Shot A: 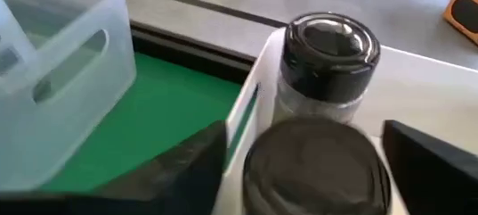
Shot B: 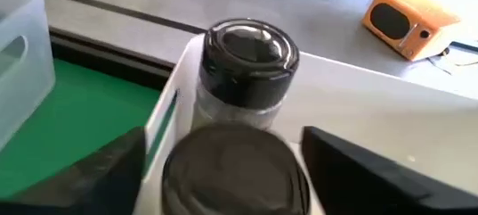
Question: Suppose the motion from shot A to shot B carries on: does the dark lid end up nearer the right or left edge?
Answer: Left.

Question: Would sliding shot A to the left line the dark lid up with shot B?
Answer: Yes.

